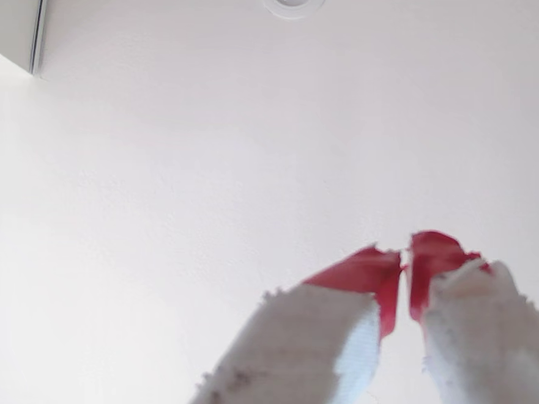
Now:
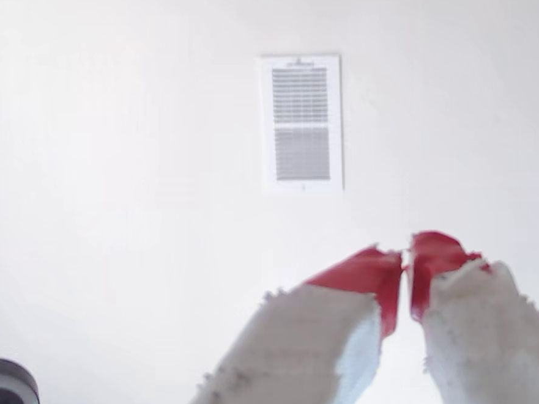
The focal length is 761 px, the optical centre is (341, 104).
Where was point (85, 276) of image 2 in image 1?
out of view
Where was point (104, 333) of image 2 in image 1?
out of view
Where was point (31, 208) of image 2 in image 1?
out of view
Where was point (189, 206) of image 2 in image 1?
out of view
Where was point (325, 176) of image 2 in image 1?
out of view
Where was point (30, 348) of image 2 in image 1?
out of view
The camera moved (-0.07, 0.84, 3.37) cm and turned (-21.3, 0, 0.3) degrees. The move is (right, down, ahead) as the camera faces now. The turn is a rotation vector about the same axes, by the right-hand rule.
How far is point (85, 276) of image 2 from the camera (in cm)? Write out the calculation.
Same point in image 1: out of view, so can't triangulate
Depth ≈ 174.3 cm
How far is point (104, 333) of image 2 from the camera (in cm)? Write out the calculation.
Same point in image 1: out of view, so can't triangulate
Depth ≈ 178.5 cm
